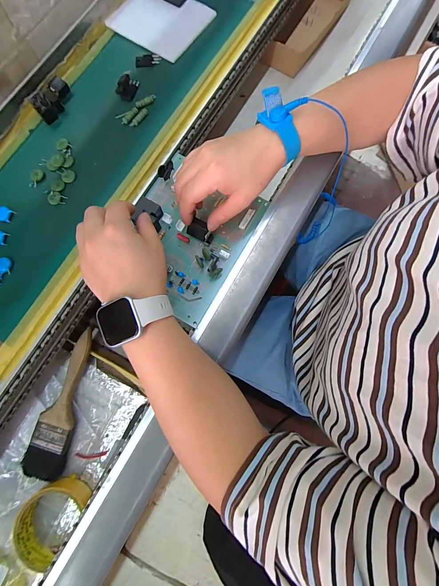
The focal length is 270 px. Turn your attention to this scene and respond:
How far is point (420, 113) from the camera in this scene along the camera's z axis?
28.1 centimetres

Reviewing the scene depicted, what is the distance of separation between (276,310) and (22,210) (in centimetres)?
41.7

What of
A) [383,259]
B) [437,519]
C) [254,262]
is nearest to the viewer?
[437,519]

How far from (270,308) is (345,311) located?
0.830 feet

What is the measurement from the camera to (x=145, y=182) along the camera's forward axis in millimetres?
346

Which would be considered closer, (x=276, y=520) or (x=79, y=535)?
(x=276, y=520)

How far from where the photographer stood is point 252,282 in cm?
31.8

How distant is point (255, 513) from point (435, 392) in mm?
164

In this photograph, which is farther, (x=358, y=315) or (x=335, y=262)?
(x=335, y=262)

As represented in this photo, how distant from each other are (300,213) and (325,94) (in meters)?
0.123

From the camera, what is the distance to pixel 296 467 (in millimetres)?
223

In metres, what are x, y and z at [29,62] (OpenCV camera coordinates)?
(-0.286, -0.349, 0.409)

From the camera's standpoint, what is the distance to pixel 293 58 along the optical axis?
0.476 meters

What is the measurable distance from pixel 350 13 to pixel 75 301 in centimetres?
73.8

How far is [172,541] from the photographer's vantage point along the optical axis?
463mm

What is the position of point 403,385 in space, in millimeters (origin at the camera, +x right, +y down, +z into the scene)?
(128, 64, 188)

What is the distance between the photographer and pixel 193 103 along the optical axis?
0.361m

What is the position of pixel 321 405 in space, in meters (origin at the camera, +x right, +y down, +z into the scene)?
(0.101, 0.112, 0.269)

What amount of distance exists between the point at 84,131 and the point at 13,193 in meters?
0.122

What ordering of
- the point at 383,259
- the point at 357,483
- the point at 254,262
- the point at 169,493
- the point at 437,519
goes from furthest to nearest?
1. the point at 169,493
2. the point at 254,262
3. the point at 383,259
4. the point at 357,483
5. the point at 437,519

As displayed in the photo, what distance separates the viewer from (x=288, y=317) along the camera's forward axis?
19.13 inches

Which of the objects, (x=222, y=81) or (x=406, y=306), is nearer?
(x=406, y=306)

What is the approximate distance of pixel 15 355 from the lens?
30.1 centimetres
